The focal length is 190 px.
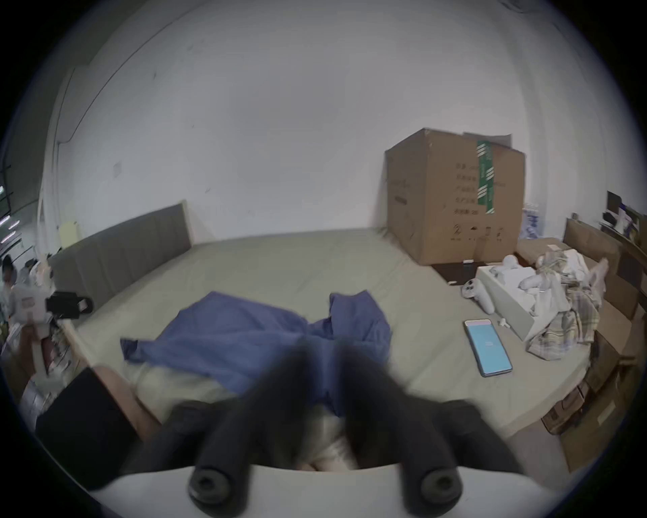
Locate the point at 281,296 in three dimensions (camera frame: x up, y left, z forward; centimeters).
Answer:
(-11.7, 13.2, 58.3)

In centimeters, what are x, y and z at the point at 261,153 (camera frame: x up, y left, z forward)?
(70.8, 41.1, 111.3)

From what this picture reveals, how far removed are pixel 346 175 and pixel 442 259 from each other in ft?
2.571

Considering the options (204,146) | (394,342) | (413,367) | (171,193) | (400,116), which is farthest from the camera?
(171,193)

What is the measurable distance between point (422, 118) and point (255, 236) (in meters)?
1.425

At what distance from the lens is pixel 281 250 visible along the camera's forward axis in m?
0.999

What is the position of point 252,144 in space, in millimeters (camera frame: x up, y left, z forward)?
(776, 480, 1090)

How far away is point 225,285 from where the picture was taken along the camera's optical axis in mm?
675

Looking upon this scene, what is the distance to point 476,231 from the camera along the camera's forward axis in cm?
59.2

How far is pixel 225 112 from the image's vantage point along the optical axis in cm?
99.1

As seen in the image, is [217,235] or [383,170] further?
[217,235]

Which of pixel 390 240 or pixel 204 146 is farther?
pixel 204 146

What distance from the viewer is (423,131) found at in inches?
19.63

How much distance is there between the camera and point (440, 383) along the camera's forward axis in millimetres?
253

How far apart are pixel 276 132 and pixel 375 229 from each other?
0.917m

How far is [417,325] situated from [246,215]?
1.264 metres

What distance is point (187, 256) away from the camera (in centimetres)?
109.9

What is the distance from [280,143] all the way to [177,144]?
93.1 cm

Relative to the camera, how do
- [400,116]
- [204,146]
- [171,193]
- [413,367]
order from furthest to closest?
[171,193], [204,146], [400,116], [413,367]

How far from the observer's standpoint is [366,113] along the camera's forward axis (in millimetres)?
958

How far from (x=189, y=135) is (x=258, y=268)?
4.260 feet

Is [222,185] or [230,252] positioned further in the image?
[222,185]

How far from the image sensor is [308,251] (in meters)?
0.936
